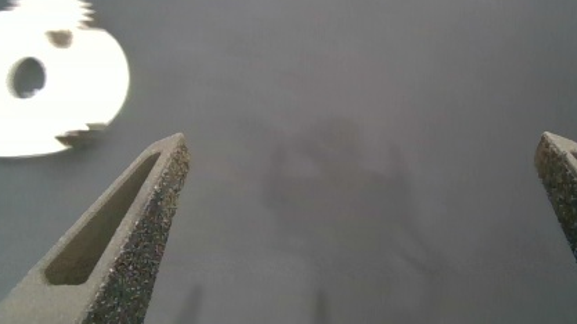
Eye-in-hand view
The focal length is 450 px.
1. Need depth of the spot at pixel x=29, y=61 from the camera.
16.3 in from the camera.
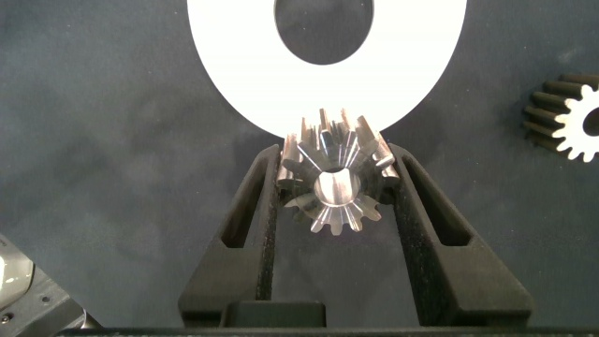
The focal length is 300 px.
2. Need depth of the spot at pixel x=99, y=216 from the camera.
8.4 in from the camera.
